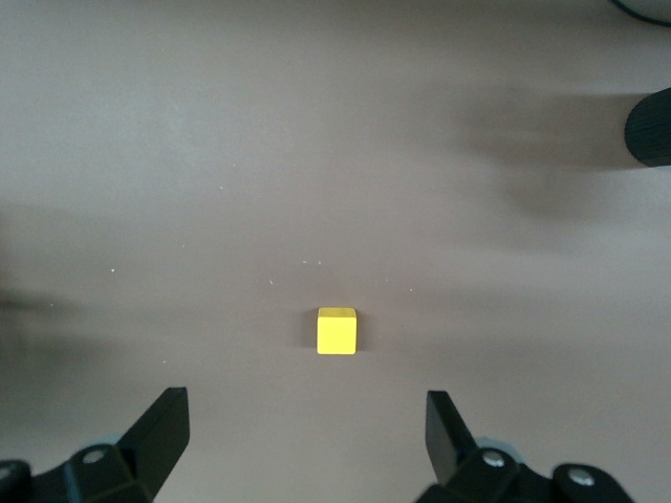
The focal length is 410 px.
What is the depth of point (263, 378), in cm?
58.1
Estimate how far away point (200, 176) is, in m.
0.541
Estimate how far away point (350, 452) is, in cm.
59.6
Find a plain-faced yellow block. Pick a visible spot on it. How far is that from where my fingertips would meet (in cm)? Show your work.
Where the fingertips would meet: pixel (311, 400), depth ≈ 16.4 cm
Plain-faced yellow block: pixel (337, 322), depth ≈ 51.7 cm
Ahead = object depth - fingertip depth = 51.7 - 16.4 = 35.3 cm
Right of the fingertips ≈ 0.9 cm
Down from the fingertips ≈ 2.8 cm
Straight-line distance = √(ahead² + right² + down²) = √(35.3² + 0.9² + 2.8²) = 35.4 cm
